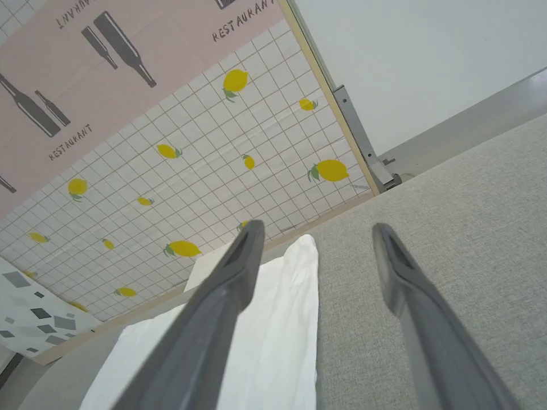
Point (109,183) appears at a camera distance of 0.914 m.
Between point (270,393) and point (513,165), the distance is 0.322 m.
Measured from the camera, point (270,393) is 0.226 m away.
Along the camera's viewing axis, point (492,169) is 0.277 m out.
A straight line from point (27,235) to point (64,206) would be 0.209 m long.
Point (64,206) is at a depth of 0.966 m.
In the comparison between point (27,235) and point (513,165), the closer to the camera is point (513,165).
